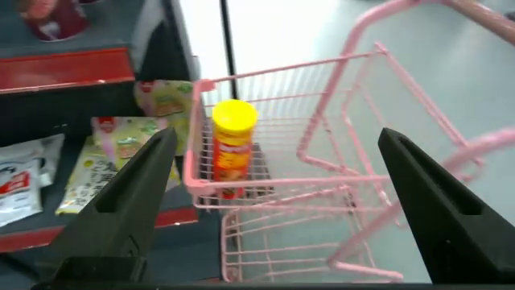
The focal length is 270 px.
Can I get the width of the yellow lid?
71 mm.

